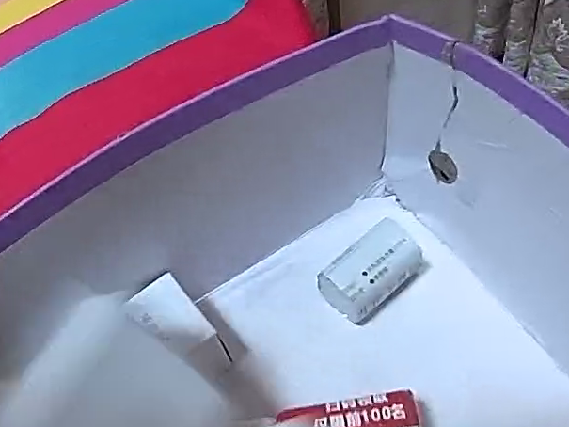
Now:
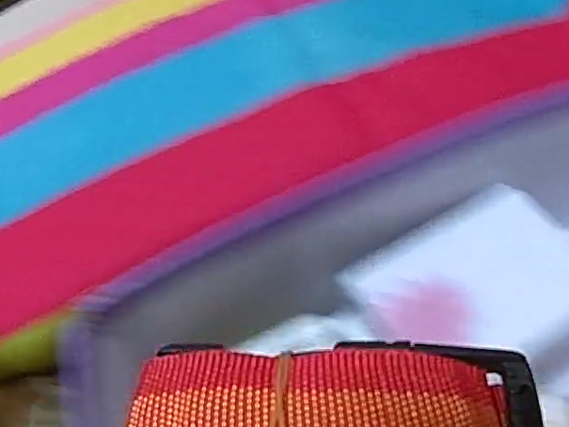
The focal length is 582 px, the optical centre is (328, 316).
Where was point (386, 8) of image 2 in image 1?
[69, 49]
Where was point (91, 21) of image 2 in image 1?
out of view
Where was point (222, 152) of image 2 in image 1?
out of view
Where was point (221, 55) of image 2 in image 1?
out of view
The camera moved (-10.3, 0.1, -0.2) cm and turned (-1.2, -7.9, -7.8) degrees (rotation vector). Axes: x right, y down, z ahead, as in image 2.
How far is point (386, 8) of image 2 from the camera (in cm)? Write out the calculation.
In image 1: (69, 49)
Lens distortion: too large to triangulate
Depth by eye ≈ 25.9 cm
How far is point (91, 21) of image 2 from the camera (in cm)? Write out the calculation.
In image 1: out of view, so can't triangulate
Depth by eye ≈ 29.9 cm
